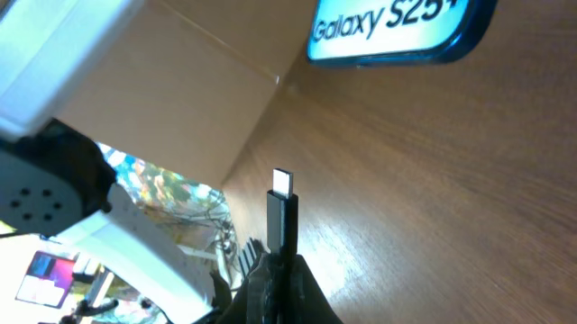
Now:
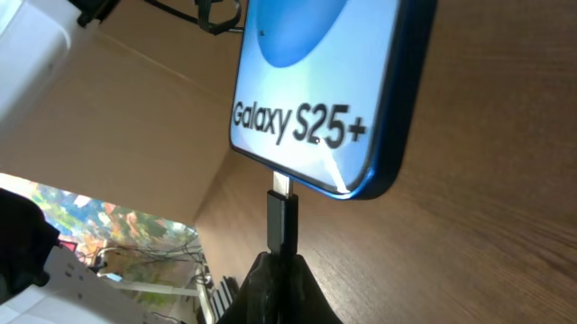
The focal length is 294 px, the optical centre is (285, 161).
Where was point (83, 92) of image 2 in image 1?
[127, 51]
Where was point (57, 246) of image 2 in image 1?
[113, 185]
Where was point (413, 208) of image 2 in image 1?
[450, 184]
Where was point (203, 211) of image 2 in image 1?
[232, 176]
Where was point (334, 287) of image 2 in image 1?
[360, 254]
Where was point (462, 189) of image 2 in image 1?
[506, 168]
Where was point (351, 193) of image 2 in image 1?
moved
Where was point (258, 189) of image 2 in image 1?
[288, 157]
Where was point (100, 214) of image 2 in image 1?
[130, 174]
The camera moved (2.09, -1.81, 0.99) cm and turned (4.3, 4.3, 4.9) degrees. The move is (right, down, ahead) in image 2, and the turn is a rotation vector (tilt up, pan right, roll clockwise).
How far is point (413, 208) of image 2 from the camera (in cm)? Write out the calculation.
Match in image 1: (450, 184)
Lens distortion: small
With the camera's turn undone = (450, 184) rotated by (-4.3, -4.3, -4.9) degrees = (425, 192)
Disparity in y = 192 − 208 = -16 px
Pixels from centre = 192 − 161 = 31 px
Depth = (focal length × move down − pixels from centre × move ahead) / disparity = (294 × (-1.81) − 31 × 0.99) / (-16) = (-532.14 − 30.69) / (-16) = -562.83 / (-16) = 35.2 cm
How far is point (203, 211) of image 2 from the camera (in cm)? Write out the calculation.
Match in image 1: (232, 176)
Lens distortion: small
With the camera's turn undone = (232, 176) rotated by (-4.3, -4.3, -4.9) degrees = (211, 204)
Disparity in x = 211 − 203 = 8 px, too small to triangulate
Estimated depth ≈ 88.6 cm
